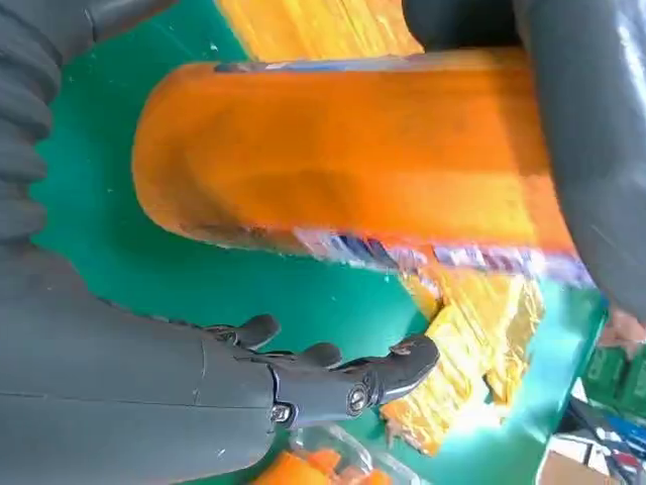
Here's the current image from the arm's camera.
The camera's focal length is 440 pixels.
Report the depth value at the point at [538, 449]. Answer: Around 27.3 inches.
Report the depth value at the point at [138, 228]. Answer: Around 8.8 inches.
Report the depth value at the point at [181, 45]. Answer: Around 8.9 inches.
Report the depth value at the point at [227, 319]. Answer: Around 10.7 inches.
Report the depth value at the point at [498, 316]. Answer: Around 20.0 inches.
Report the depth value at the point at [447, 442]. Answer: Around 19.2 inches.
